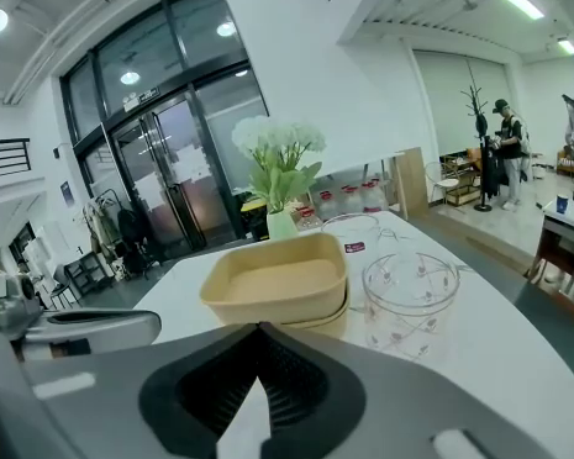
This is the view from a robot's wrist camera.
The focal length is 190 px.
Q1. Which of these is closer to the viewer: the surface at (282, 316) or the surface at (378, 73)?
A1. The surface at (282, 316).

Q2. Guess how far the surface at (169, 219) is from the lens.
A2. 2.75 meters.

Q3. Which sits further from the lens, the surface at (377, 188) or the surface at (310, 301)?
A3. The surface at (377, 188).

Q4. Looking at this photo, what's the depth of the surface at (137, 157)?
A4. 2.39 meters.

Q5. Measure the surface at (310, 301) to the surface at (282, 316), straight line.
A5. 0.03 meters.

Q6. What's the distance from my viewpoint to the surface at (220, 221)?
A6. 2.85 meters.

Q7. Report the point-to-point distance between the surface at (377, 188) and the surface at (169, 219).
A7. 3.06 meters.

